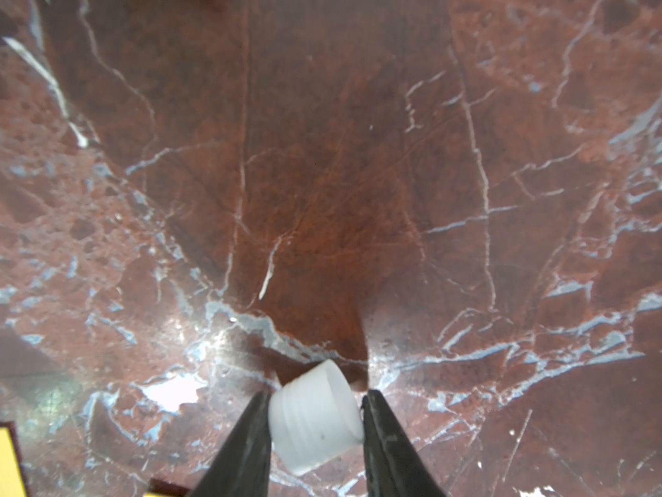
Tell me the distance from the camera to pixel (540,152).
It's about 3.4 in away.
Identify whichever of pixel (637,272) and the tilted white cap at (315,422) lies farther from the camera.
That's pixel (637,272).
I'd like the distance from the camera to pixel (452,377).
4.2 in from the camera.
please estimate depth for pixel (468,277)
Its depth is about 3.8 in.
From the camera, how far is pixel (101,413)?
Close to 3.7 in.
Range to pixel (413,40)?
About 3.0 in from the camera.
What's the range from the camera to pixel (211,153)?
About 3.0 in.
Measure the straight-line distance from pixel (540,152) to the tilted white cap at (315,422).
Around 3.9 in.
